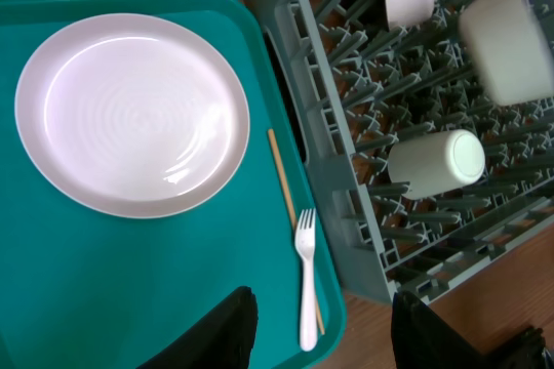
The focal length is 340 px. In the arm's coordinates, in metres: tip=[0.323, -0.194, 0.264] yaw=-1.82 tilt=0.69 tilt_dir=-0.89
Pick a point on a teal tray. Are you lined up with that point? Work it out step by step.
Teal tray: at (111, 281)
Spot straight below the gripper: (206, 236)
Error right in the picture ≈ -0.081 m
Error up in the picture ≈ -0.039 m
Picture right, in the arm's axes = (cos(yaw), sin(yaw)) = (cos(-1.82), sin(-1.82)) = (-0.247, -0.969)
Picture up, in the arm's axes = (-sin(yaw), cos(yaw)) = (0.969, -0.247)
Move = error right · picture right + error up · picture up = -0.081 · (-0.247, -0.969) + (-0.039) · (0.969, -0.247) = (-0.018, 0.088) m
Goal = tip + move = (0.323, -0.194) + (-0.018, 0.088) = (0.305, -0.106) m
Length of the move = √((-0.018)² + 0.088²) = 0.090 m
Lined up (within 0.02 m)? 0.090 ≥ 0.02, so no
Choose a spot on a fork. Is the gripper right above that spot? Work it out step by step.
Fork: at (305, 235)
Spot straight below the gripper: (206, 236)
Error right in the picture ≈ 0.101 m
Error up in the picture ≈ 0.000 m
Picture right, in the arm's axes = (cos(yaw), sin(yaw)) = (cos(-1.82), sin(-1.82)) = (-0.247, -0.969)
Picture up, in the arm's axes = (-sin(yaw), cos(yaw)) = (0.969, -0.247)
Move = error right · picture right + error up · picture up = 0.101 · (-0.247, -0.969) + 0.000 · (0.969, -0.247) = (-0.025, -0.098) m
Goal = tip + move = (0.323, -0.194) + (-0.025, -0.098) = (0.298, -0.292) m
Length of the move = √((-0.025)² + (-0.098)²) = 0.101 m
Lined up (within 0.02 m)? 0.101 ≥ 0.02, so no
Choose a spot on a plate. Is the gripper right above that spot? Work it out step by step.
Plate: at (131, 108)
Spot straight below the gripper: (206, 236)
Error right in the picture ≈ -0.071 m
Error up in the picture ≈ 0.120 m
Picture right, in the arm's axes = (cos(yaw), sin(yaw)) = (cos(-1.82), sin(-1.82)) = (-0.247, -0.969)
Picture up, in the arm's axes = (-sin(yaw), cos(yaw)) = (0.969, -0.247)
Move = error right · picture right + error up · picture up = -0.071 · (-0.247, -0.969) + 0.120 · (0.969, -0.247) = (0.134, 0.039) m
Goal = tip + move = (0.323, -0.194) + (0.134, 0.039) = (0.457, -0.155) m
Length of the move = √(0.134² + 0.039²) = 0.140 m
Lined up (within 0.02 m)? 0.140 ≥ 0.02, so no
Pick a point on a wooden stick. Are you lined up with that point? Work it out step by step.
Wooden stick: at (270, 132)
Spot straight below the gripper: (206, 236)
Error right in the picture ≈ 0.063 m
Error up in the picture ≈ 0.111 m
Picture right, in the arm's axes = (cos(yaw), sin(yaw)) = (cos(-1.82), sin(-1.82)) = (-0.247, -0.969)
Picture up, in the arm's axes = (-sin(yaw), cos(yaw)) = (0.969, -0.247)
Move = error right · picture right + error up · picture up = 0.063 · (-0.247, -0.969) + 0.111 · (0.969, -0.247) = (0.092, -0.088) m
Goal = tip + move = (0.323, -0.194) + (0.092, -0.088) = (0.415, -0.282) m
Length of the move = √(0.092² + (-0.088)²) = 0.127 m
Lined up (within 0.02 m)? 0.127 ≥ 0.02, so no
